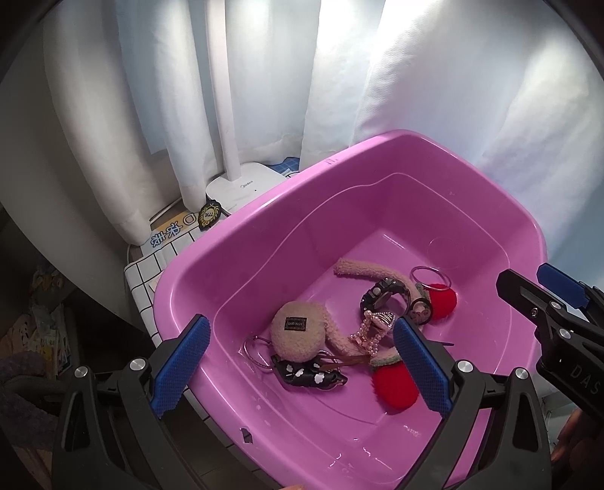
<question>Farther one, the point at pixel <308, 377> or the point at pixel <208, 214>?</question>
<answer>point at pixel <208, 214></answer>
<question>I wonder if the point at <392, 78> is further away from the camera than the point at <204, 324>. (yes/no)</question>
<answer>Yes</answer>
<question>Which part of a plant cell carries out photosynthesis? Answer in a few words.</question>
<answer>The chloroplast</answer>
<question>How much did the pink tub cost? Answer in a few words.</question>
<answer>Can't tell from the photo.</answer>
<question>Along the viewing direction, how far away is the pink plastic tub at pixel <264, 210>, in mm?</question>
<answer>165</answer>
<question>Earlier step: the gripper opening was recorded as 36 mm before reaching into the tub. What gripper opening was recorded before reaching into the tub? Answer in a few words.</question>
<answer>36 mm</answer>
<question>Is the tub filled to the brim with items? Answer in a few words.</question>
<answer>No, it's mostly empty.</answer>
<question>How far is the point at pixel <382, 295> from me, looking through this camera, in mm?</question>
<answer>276</answer>
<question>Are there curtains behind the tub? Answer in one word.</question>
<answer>Yes</answer>
